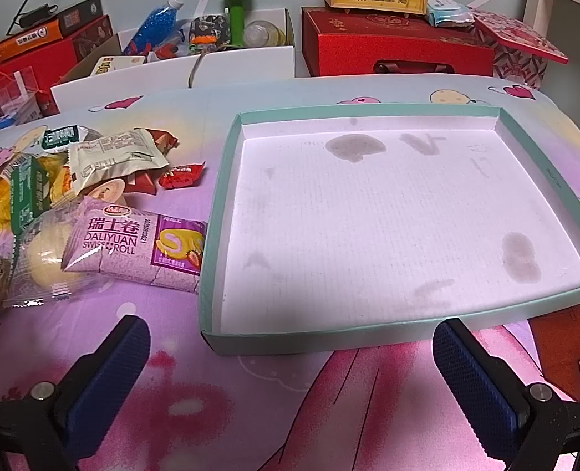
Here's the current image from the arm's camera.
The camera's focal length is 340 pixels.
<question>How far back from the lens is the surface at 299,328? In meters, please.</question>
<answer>The surface at 299,328 is at a depth of 0.20 meters.</answer>
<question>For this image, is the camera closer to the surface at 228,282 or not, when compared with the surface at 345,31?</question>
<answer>Yes</answer>
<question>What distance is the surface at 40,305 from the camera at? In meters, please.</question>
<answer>Looking through the camera, the surface at 40,305 is about 0.21 meters away.</answer>
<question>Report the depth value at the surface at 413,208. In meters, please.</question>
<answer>From the lens, the surface at 413,208 is about 0.25 meters away.</answer>
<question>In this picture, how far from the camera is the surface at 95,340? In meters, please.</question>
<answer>The depth at the surface at 95,340 is 0.19 meters.</answer>
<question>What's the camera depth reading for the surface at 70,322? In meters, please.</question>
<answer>Looking through the camera, the surface at 70,322 is about 0.20 meters away.</answer>
